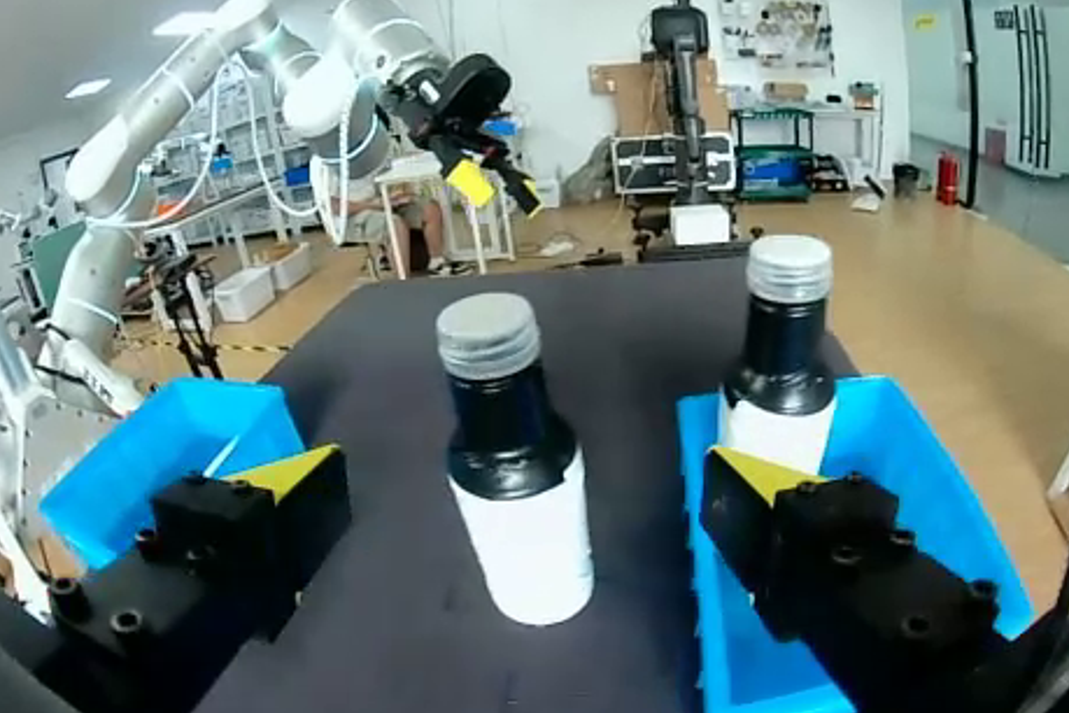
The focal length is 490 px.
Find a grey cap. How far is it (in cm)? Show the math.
Position in the image: (487, 332)
Opposite edges: (439, 336), (539, 336)
Size in the image = 539 − 439 = 100 px
Physical size ≈ 3.9 cm
Depth = focal length × physical size / size in the image = 490 × 3.9 / 100 = 19.1 cm
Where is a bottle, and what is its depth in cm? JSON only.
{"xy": [513, 450], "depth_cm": 19.7}
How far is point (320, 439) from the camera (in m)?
0.43
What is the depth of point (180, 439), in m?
0.39
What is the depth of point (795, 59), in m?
3.69
